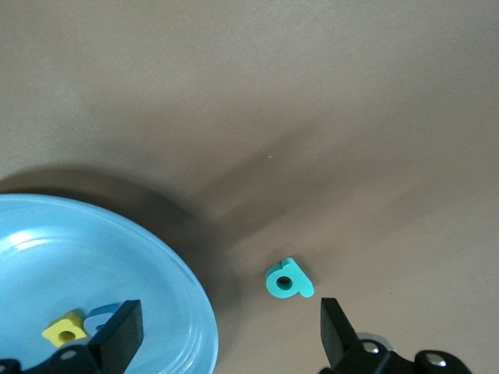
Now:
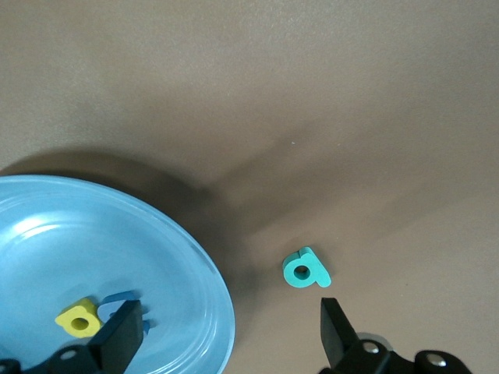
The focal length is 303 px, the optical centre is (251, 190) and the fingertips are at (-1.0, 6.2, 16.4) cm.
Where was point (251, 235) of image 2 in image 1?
[233, 247]
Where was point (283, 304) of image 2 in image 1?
[267, 314]
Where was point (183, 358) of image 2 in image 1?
[171, 368]
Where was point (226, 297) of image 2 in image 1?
[208, 308]
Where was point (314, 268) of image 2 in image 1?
[297, 279]
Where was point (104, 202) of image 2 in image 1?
[86, 218]
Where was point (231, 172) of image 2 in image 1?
[212, 185]
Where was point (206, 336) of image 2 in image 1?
[192, 347]
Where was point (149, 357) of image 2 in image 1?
[138, 367]
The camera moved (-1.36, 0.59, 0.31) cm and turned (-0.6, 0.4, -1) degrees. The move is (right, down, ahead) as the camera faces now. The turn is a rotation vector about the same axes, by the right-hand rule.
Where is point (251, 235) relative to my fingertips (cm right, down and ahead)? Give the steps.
Match in image 1: (233, 247)
Lens distortion: small
Without the rotation = (233, 247) rotated by (0.6, -0.4, 1) degrees = (230, 243)
Parallax in x = 230 - 251 = -21 px
Pixels from centre = 230 - 251 = -21 px
Depth = (focal length × move right - pixels from centre × move ahead) / parallax = (303 × (-1.36) - (-21) × 0.31) / (-21) = (-412.08 - (-6.51)) / (-21) = -405.57 / (-21) = 19.3 cm
Right of the camera = (x - centre x) × depth / focal length = (251 - 251) × 19.3 / 303 = 0.0 cm
Down from the camera = (y - centre y) × depth / focal length = (235 - 190) × 19.3 / 303 = 2.9 cm
Offset = (right, down, depth) - fingertips = (0.0, 2.9, 19.3) - (-1.0, 6.2, 16.4) = (1.0, -3.3, 2.9) cm
Between the fingers? no
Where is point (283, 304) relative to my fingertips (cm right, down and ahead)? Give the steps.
Match in image 1: (267, 314)
Lens distortion: small
Without the rotation = (267, 314) rotated by (0.6, -0.4, 1) degrees = (263, 311)
Parallax in x = 263 - 283 = -20 px
Pixels from centre = 263 - 251 = 12 px
Depth = (focal length × move right - pixels from centre × move ahead) / parallax = (303 × (-1.36) - 12 × 0.31) / (-20) = (-412.08 - 3.72) / (-20) = -415.8 / (-20) = 20.8 cm
Right of the camera = (x - centre x) × depth / focal length = (283 - 251) × 20.8 / 303 = 2.2 cm
Down from the camera = (y - centre y) × depth / focal length = (304 - 190) × 20.8 / 303 = 7.8 cm
Offset = (right, down, depth) - fingertips = (2.2, 7.8, 20.8) - (-1.0, 6.2, 16.4) = (3.2, 1.6, 4.4) cm
Between the fingers? no
